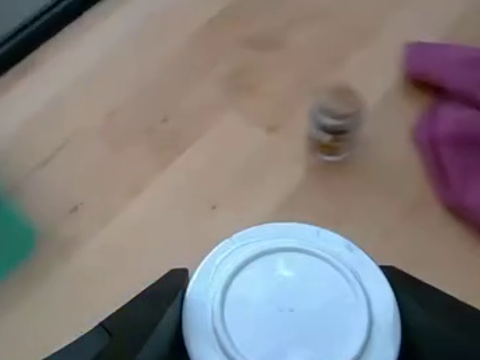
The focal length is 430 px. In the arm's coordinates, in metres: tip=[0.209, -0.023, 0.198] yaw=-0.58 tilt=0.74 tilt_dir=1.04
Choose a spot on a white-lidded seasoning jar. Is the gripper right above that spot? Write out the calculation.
White-lidded seasoning jar: at (292, 324)
Spot straight below the gripper: (276, 289)
Offset right in the picture ≈ 0.002 m
Offset up in the picture ≈ -0.012 m
Picture right, in the arm's axes = (cos(yaw), sin(yaw)) = (cos(-0.58), sin(-0.58)) = (0.836, -0.548)
Picture up, in the arm's axes = (-sin(yaw), cos(yaw)) = (0.548, 0.836)
Move = offset right × picture right + offset up × picture up = 0.002 × (0.836, -0.548) + (-0.012) × (0.548, 0.836) = (-0.005, -0.011) m
Goal = tip + move = (0.209, -0.023) + (-0.005, -0.011) = (0.204, -0.034) m
Distance to move = √((-0.005)² + (-0.011)²) = 0.012 m
Lined up (within 0.02 m)? 0.012 < 0.02, so yes
